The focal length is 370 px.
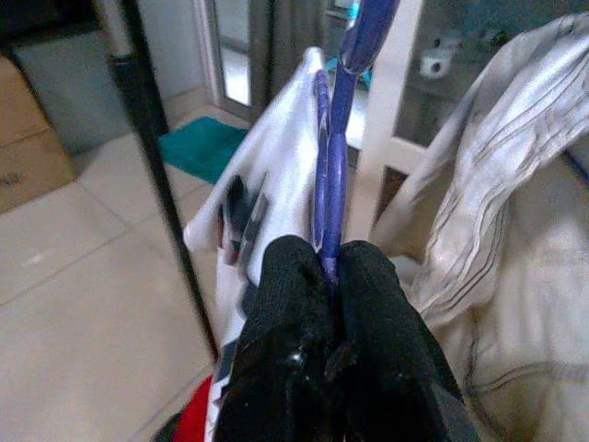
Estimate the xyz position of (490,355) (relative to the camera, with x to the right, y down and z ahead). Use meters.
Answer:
(0.186, 0.128, 0.339)

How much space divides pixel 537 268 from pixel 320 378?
0.331 metres

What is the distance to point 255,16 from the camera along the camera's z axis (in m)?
0.985

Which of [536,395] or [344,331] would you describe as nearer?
[344,331]

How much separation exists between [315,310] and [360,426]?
0.79 inches

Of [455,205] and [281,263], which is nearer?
[281,263]

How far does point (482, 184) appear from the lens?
273 mm

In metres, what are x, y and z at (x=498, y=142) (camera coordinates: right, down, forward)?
(0.150, -0.055, 0.263)

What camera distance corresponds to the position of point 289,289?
70mm

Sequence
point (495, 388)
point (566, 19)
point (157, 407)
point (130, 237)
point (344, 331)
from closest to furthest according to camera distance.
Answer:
point (344, 331) < point (566, 19) < point (495, 388) < point (157, 407) < point (130, 237)

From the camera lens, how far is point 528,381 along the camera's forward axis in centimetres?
28.9

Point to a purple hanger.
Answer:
(333, 174)

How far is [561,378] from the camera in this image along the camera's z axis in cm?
26.2

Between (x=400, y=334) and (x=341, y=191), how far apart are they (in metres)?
0.041

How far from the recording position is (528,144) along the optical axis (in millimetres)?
243

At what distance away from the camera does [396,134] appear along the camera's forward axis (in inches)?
26.87

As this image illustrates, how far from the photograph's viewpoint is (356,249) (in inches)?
3.45

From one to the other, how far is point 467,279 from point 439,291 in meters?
0.028
